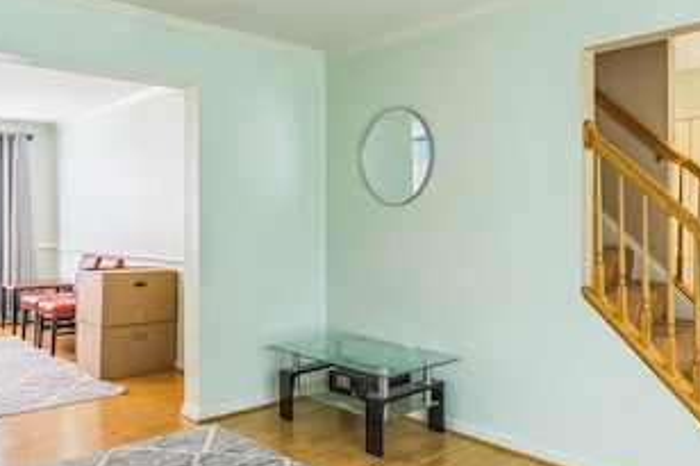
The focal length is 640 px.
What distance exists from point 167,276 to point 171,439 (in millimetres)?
2023

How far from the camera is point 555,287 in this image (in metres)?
3.12

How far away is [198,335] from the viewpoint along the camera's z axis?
13.0ft

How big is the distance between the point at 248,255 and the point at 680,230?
2.59 meters

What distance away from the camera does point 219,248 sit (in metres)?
4.02

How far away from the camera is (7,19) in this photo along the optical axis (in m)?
3.16

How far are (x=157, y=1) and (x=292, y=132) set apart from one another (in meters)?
1.24

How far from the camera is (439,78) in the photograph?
3.67 metres

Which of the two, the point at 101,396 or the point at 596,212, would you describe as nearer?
the point at 596,212

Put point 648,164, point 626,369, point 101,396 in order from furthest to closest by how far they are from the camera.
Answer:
point 101,396, point 648,164, point 626,369

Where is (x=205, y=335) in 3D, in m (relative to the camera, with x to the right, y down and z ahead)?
(-0.87, 0.62, 3.98)

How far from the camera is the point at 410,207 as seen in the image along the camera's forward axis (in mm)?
3876

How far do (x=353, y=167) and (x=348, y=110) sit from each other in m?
0.39

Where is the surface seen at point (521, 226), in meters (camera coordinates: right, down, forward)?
(0.90, -0.04, 3.26)

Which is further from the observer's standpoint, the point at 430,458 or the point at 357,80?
the point at 357,80

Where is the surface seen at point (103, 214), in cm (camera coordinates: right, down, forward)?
(-259, -21, 689)

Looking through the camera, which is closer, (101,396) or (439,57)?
(439,57)

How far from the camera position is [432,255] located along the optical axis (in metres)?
3.76

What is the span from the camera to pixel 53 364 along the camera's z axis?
213 inches

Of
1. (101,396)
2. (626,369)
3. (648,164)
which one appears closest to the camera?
(626,369)

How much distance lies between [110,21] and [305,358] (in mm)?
2238

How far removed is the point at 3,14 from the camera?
10.3ft

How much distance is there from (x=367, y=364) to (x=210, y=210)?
1.36m
